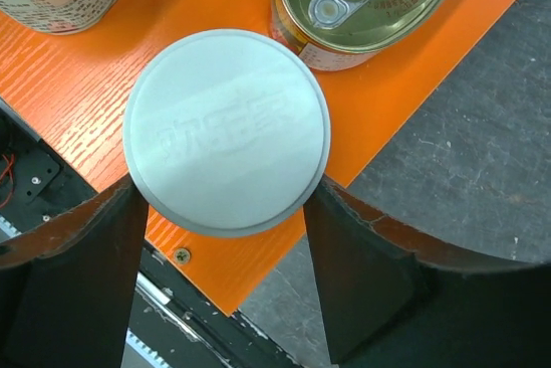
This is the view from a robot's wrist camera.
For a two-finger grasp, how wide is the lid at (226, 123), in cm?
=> 6.4 cm.
